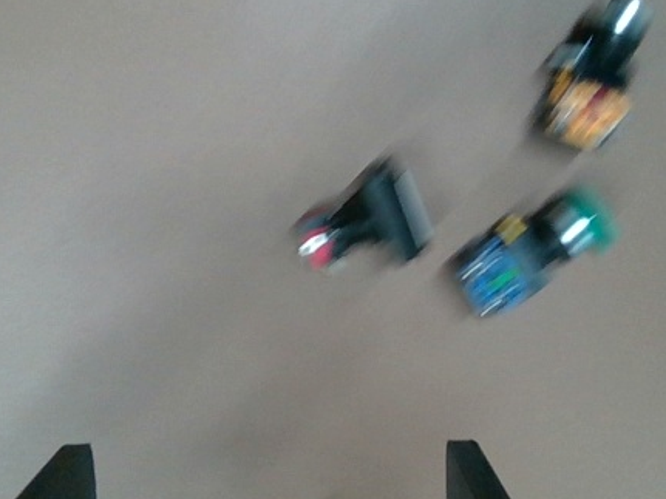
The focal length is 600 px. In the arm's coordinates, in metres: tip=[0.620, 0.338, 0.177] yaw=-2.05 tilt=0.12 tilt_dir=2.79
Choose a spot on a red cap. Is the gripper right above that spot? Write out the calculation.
Red cap: pixel (319, 247)
Spot straight below the gripper: (283, 266)
Error right in the picture ≈ 0.019 m
Error up in the picture ≈ 0.015 m
Picture right, in the arm's axes = (cos(yaw), sin(yaw)) = (cos(-2.05), sin(-2.05)) = (-0.461, -0.887)
Picture up, in the arm's axes = (-sin(yaw), cos(yaw)) = (0.887, -0.461)
Move = error right · picture right + error up · picture up = 0.019 · (-0.461, -0.887) + 0.015 · (0.887, -0.461) = (0.005, -0.024) m
Goal = tip + move = (0.620, 0.338) + (0.005, -0.024) = (0.625, 0.314) m
Length of the move = √(0.005² + (-0.024)²) = 0.025 m
Lined up (within 0.02 m)? 0.025 ≥ 0.02, so no
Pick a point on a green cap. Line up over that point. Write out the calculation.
Green cap: pixel (595, 221)
Spot straight below the gripper: (283, 266)
Error right in the picture ≈ 0.162 m
Error up in the picture ≈ 0.028 m
Picture right, in the arm's axes = (cos(yaw), sin(yaw)) = (cos(-2.05), sin(-2.05)) = (-0.461, -0.887)
Picture up, in the arm's axes = (-sin(yaw), cos(yaw)) = (0.887, -0.461)
Move = error right · picture right + error up · picture up = 0.162 · (-0.461, -0.887) + 0.028 · (0.887, -0.461) = (-0.050, -0.157) m
Goal = tip + move = (0.620, 0.338) + (-0.050, -0.157) = (0.570, 0.181) m
Length of the move = √((-0.050)² + (-0.157)²) = 0.165 m
Already lined up (within 0.02 m)? 0.165 ≥ 0.02, so no
